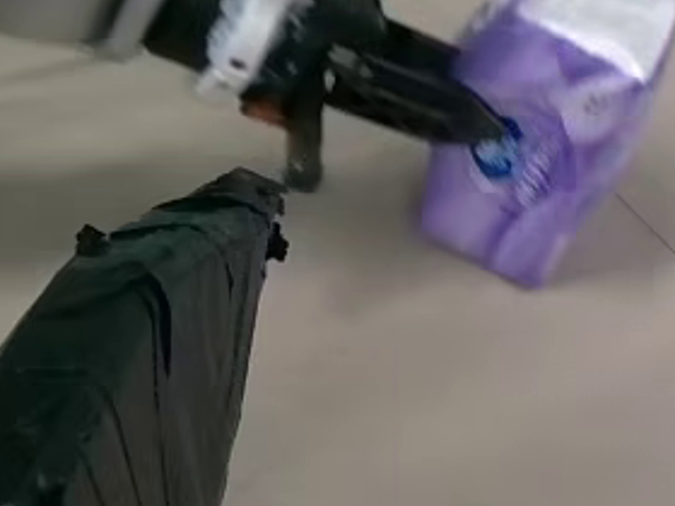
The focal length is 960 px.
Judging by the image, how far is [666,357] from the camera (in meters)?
0.361

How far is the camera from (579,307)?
0.373m

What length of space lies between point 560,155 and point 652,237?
0.105 m

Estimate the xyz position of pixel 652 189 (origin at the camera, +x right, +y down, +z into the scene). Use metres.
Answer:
(0.148, -0.029, 0.434)

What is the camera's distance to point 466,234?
0.368 m

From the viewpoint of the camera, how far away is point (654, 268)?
39.6 centimetres

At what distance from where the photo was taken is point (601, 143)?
0.323 m

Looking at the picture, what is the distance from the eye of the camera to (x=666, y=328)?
0.371 meters

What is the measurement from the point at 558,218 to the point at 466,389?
0.228 feet

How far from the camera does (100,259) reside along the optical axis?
0.262ft

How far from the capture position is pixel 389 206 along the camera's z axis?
1.299ft

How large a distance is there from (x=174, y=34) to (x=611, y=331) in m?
0.197

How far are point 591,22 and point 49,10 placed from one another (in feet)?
0.583

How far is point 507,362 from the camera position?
35.0 cm

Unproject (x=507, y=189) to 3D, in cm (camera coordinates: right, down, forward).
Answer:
(6.2, -2.3, 34.4)

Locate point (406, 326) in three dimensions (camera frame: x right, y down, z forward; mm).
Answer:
(26, 27, 355)

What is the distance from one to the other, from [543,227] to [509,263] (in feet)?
0.085
